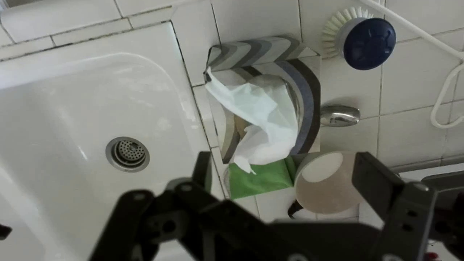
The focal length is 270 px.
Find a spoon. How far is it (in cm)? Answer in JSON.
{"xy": [340, 116], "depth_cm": 39.7}
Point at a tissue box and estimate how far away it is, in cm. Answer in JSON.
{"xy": [308, 98], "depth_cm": 26.6}
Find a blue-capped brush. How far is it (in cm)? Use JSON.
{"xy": [369, 43], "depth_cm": 30.0}
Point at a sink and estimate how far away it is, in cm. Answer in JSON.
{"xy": [91, 109], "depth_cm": 61.2}
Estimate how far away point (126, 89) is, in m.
0.59
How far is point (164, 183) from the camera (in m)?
0.72
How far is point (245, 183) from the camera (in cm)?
47.0
